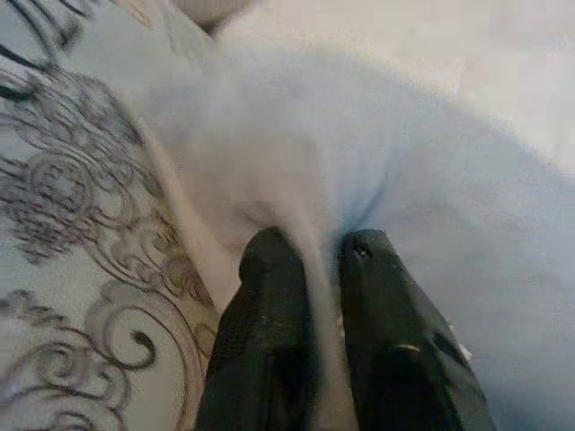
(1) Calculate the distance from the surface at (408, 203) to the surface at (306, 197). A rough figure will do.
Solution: ~36 millimeters
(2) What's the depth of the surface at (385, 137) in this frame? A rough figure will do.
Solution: ~112 millimeters
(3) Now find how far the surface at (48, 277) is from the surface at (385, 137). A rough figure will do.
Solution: ~106 millimeters
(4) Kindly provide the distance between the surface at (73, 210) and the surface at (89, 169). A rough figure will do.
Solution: ~21 millimeters
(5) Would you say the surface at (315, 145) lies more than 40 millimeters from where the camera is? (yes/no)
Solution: Yes
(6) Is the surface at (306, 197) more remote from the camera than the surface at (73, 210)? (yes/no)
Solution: No
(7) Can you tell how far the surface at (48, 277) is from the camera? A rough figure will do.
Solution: ~103 millimeters
